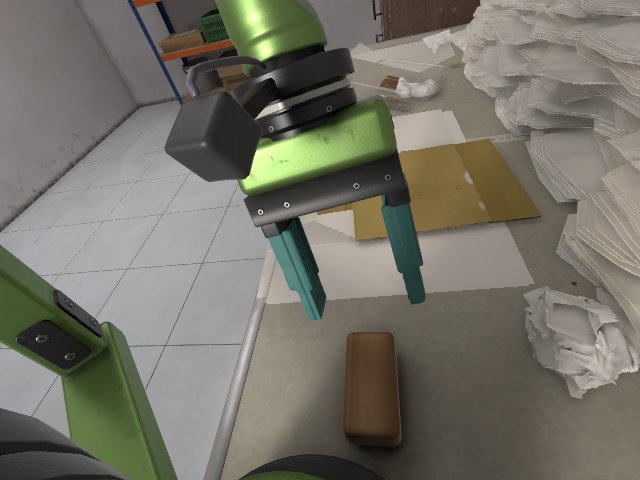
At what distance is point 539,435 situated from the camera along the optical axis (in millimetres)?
224

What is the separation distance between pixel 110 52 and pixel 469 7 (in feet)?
10.63

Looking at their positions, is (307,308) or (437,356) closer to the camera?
(307,308)

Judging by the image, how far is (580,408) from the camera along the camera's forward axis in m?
0.23

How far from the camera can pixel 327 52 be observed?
16.0 cm

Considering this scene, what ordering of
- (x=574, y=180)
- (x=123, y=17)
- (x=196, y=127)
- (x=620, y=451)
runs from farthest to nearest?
(x=123, y=17), (x=574, y=180), (x=620, y=451), (x=196, y=127)

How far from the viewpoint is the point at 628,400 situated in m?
0.23

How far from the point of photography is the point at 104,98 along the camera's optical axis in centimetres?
299.5

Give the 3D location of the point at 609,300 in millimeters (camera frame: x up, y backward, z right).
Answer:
(-51, -276, 242)

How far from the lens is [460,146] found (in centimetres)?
48.0

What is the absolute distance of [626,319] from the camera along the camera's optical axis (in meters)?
0.26

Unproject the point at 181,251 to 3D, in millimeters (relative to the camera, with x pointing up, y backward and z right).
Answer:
(-55, -1583, -665)

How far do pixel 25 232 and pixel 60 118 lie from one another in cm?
106.3

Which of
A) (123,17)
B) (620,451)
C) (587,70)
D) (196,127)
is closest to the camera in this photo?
(196,127)

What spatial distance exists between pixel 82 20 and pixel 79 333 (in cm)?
376.7

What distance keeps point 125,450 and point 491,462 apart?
0.751ft

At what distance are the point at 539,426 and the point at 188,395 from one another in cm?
106.9

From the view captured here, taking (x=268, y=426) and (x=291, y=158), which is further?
(x=268, y=426)

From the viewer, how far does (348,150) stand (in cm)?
17.7

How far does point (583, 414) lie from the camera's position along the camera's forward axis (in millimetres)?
228

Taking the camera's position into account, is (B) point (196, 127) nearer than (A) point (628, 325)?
Yes

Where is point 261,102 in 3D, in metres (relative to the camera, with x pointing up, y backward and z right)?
(0.061, -0.145, -0.026)

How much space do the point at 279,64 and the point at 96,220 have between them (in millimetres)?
2226
